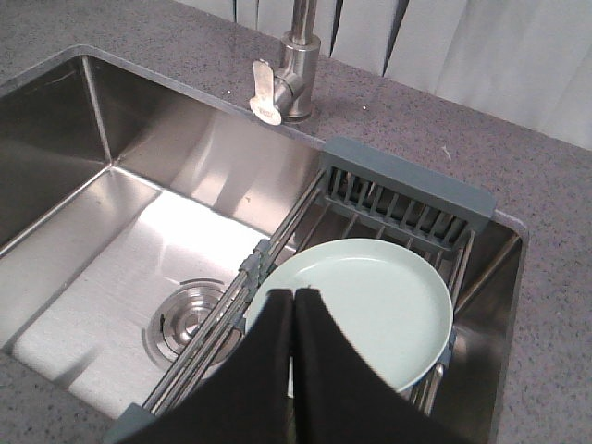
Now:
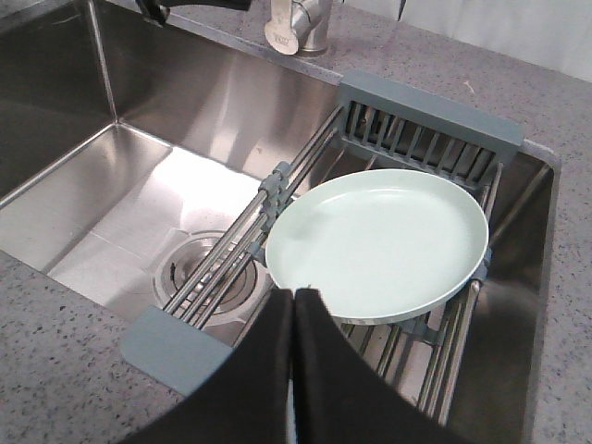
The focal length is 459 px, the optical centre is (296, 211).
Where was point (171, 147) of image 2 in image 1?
[161, 190]
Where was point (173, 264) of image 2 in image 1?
[162, 315]
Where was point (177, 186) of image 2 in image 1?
[168, 232]
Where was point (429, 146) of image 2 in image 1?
[407, 209]
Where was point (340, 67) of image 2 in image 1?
[323, 133]
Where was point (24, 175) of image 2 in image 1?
[20, 224]
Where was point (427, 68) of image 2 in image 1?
[407, 131]
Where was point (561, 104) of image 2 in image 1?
[535, 169]
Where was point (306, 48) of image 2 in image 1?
[291, 114]
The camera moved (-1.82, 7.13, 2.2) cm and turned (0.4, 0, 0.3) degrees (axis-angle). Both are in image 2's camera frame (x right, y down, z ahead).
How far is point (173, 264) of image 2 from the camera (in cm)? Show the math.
Same point in image 1: (162, 315)
Lens distortion: small
Without the rotation = (162, 315) rotated by (-0.4, 0, -0.3) degrees = (162, 319)
Parallax in y = 319 - 264 = 55 px
Pixels from centre = 319 - 211 = 108 px
Depth = (focal length × move down - pixels from centre × move ahead) / parallax = (459 × 7.13 - 108 × 2.2) / 55 = (3272.67 - 237.6) / 55 = 3035.07 / 55 = 55.2 cm
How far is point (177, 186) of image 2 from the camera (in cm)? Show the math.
Same point in image 1: (168, 232)
Lens distortion: small
Without the rotation = (168, 232) rotated by (-0.4, 0, -0.3) degrees = (168, 236)
Parallax in y = 236 - 186 = 50 px
Pixels from centre = 236 - 211 = 25 px
Depth = (focal length × move down - pixels from centre × move ahead) / parallax = (459 × 7.13 - 25 × 2.2) / 50 = (3272.67 - 55) / 50 = 3217.67 / 50 = 64.4 cm
